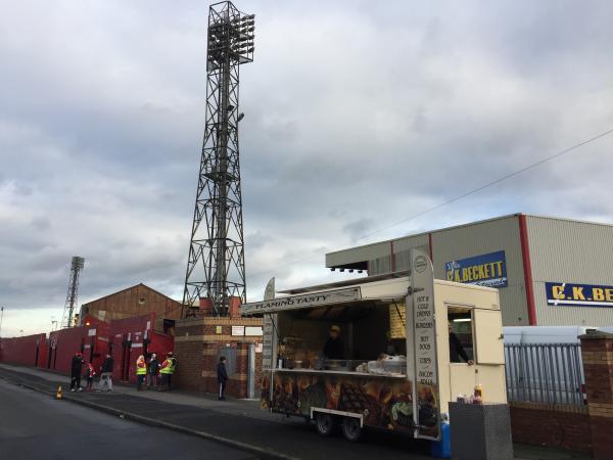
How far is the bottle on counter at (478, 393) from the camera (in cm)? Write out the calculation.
Opposite edges: (477, 384), (477, 403)
True size ≈ 28.5 cm
Size in pixels = 403 - 384 = 19 px
Focal length ≈ 550 px
Depth = focal length · true size / size in pixels = 550 · 28.5 / 19 = 825.0 cm
